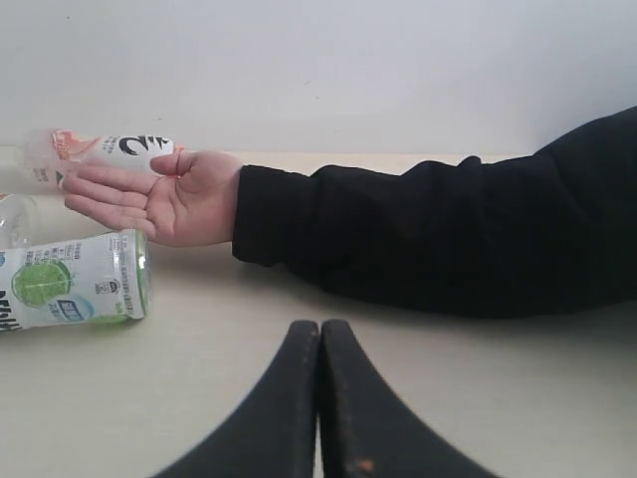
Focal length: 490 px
closer to viewer the lime bottle @ (70, 281) vs the pink-white bottle @ (100, 152):
the lime bottle
viewer distance to the surface at (20, 38):
588 millimetres
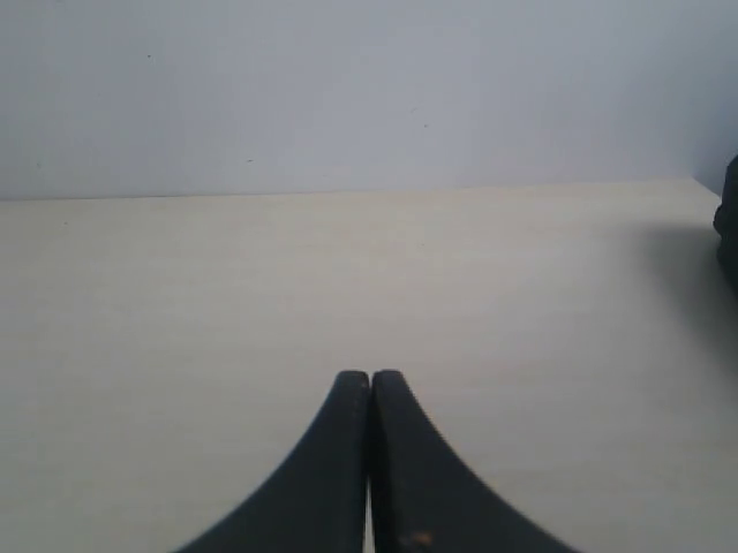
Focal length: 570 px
closer to viewer the surface at (307, 161) vs the table @ (174, 289):
the table @ (174, 289)
viewer distance to the surface at (234, 330):
460 millimetres
